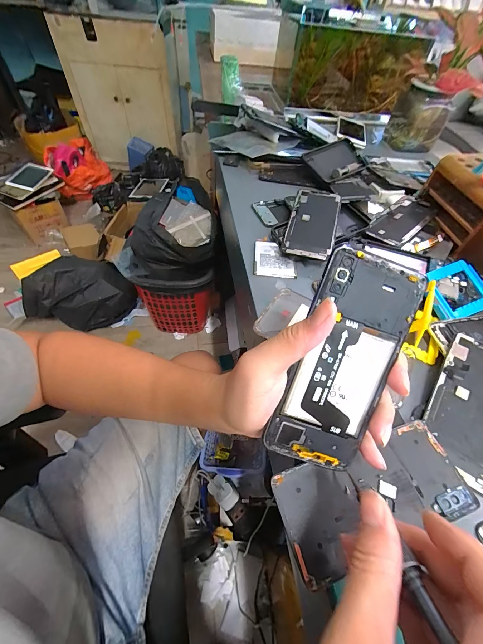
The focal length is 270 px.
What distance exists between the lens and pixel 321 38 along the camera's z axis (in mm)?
623

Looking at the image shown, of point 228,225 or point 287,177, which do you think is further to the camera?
point 228,225

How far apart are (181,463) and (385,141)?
0.878m

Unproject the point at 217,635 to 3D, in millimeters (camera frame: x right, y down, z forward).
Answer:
(-58, 768, 656)

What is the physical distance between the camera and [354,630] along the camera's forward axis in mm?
120

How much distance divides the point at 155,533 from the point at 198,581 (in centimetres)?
47.5

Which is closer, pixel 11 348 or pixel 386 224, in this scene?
pixel 11 348

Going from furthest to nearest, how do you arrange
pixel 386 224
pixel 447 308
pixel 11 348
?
pixel 386 224 > pixel 447 308 > pixel 11 348

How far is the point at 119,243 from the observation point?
1.231m

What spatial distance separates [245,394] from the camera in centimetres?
18.5

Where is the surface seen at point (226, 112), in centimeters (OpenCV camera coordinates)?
(-3.5, -48.1, 61.7)

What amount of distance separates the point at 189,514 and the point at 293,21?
53.94 inches

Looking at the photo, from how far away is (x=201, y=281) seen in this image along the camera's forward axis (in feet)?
2.889

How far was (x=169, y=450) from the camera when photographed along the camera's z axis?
448mm

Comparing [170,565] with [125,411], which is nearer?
[125,411]

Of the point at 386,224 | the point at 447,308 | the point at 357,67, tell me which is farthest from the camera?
the point at 357,67

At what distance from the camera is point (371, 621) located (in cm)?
12.1

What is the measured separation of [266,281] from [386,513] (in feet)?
0.932

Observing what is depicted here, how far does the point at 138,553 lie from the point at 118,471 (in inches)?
4.58

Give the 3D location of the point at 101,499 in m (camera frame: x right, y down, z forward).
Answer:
(-0.199, 0.252, 0.382)

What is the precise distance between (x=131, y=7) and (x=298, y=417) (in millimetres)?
2144

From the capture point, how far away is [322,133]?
570 mm

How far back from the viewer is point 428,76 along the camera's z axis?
1.955 feet
